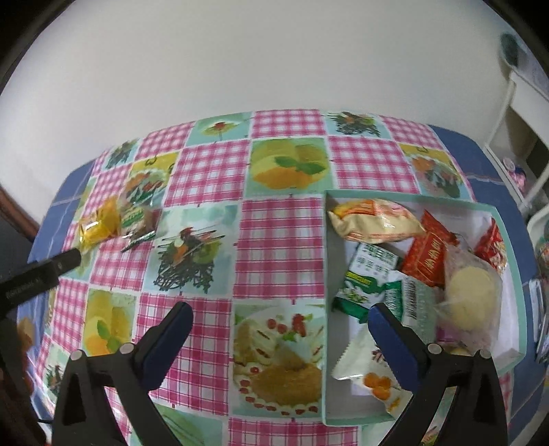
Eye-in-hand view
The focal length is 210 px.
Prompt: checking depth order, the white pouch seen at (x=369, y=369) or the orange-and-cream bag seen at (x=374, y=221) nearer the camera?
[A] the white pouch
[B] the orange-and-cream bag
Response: [A]

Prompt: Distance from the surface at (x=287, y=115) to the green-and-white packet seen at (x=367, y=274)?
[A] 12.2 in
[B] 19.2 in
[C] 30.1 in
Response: [A]

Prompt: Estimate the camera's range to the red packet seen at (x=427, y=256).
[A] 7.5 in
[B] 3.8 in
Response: [A]

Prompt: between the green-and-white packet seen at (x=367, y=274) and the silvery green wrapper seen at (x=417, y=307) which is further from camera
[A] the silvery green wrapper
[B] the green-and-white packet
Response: [B]

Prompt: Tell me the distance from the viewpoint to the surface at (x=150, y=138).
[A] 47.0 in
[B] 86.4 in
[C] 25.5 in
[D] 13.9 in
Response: [D]

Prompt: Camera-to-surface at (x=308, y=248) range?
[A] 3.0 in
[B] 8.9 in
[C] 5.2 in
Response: [B]

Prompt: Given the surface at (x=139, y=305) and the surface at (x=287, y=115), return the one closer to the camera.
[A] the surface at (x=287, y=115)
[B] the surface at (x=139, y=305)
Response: [B]

